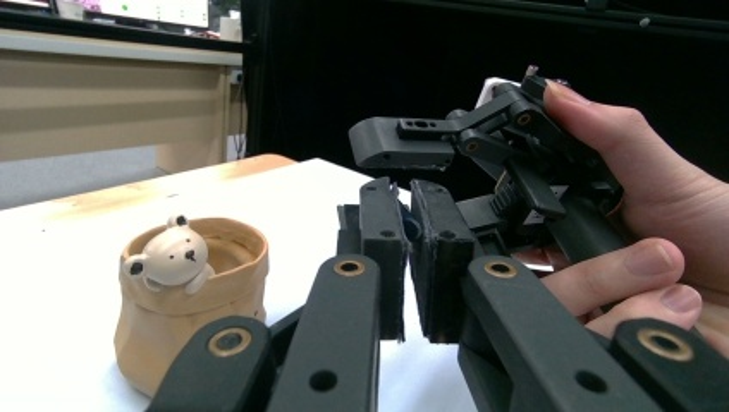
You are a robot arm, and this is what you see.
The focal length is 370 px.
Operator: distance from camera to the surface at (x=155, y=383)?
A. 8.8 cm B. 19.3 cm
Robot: B
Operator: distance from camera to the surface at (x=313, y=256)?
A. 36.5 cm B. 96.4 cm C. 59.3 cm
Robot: A
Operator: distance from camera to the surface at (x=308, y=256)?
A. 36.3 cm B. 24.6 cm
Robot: A
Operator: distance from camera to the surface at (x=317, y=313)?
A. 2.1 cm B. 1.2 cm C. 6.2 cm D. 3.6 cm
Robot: C
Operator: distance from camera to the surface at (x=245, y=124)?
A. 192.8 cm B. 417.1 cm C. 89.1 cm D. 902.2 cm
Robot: A
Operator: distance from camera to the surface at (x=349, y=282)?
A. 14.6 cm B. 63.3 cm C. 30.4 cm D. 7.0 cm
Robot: D
